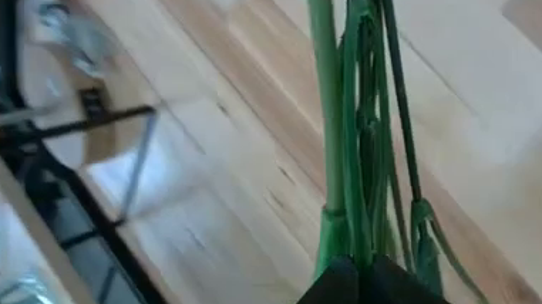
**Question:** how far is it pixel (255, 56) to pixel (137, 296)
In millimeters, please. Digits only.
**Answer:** 365

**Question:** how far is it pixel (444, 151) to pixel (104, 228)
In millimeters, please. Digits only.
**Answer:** 480

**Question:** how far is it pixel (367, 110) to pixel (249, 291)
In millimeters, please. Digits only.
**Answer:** 350

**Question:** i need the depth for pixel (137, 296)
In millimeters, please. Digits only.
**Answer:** 563

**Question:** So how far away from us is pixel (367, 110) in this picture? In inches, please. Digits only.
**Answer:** 4.7

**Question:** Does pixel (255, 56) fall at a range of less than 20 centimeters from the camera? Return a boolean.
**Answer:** false

